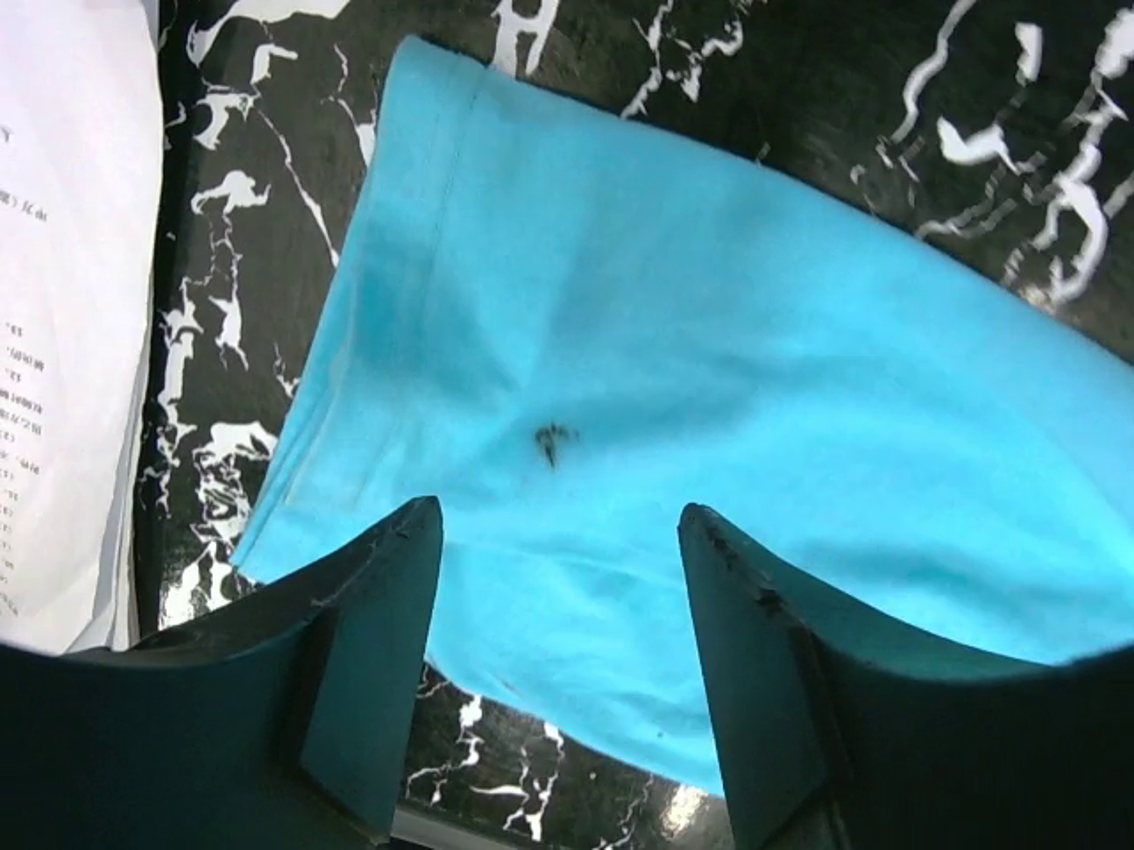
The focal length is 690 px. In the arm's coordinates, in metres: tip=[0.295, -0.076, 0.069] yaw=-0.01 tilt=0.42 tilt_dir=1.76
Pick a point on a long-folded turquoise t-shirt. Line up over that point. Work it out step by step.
Long-folded turquoise t-shirt: pixel (596, 323)
Where the gripper would land: (579, 417)
Error right in the image ≈ 0.004 m
Error up in the image ≈ 0.028 m
Image right, in the arm's axes = (cos(yaw), sin(yaw)) = (cos(-0.01), sin(-0.01)) = (1.000, -0.010)
Image up, in the arm's axes = (-sin(yaw), cos(yaw)) = (0.010, 1.000)
Move = error right * image right + error up * image up = 0.004 * (1.000, -0.010) + 0.028 * (0.010, 1.000) = (0.004, 0.028) m
Target = tip + move = (0.295, -0.076) + (0.004, 0.028) = (0.299, -0.048) m
Length of the move = sqrt(0.004^2 + 0.028^2) = 0.028 m
Lined up to begin with (within 0.02 m)? 0.028 >= 0.02, so no
